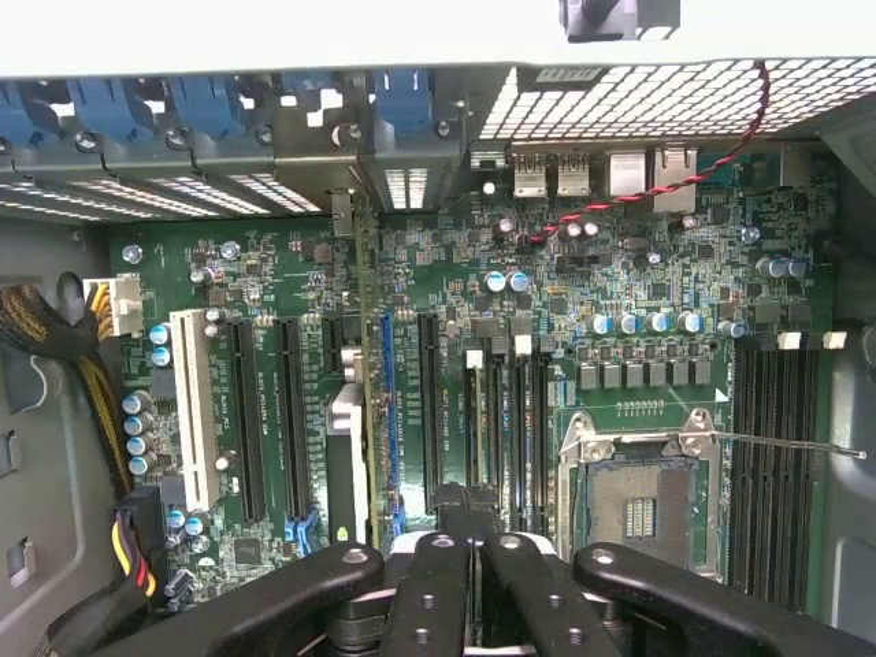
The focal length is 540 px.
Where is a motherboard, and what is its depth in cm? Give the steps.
Location: (320, 377)
Endpoints: (128, 420), (736, 369)
Size in the image = sqrt((736 - 128)^2 + (420 - 369)^2) = 610 px
True size ≈ 27.2 cm
Depth = focal length * true size / size in the image = 540 * 27.2 / 610 = 24.1 cm
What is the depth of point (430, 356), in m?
0.235
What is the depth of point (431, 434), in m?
0.239
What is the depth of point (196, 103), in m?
0.109
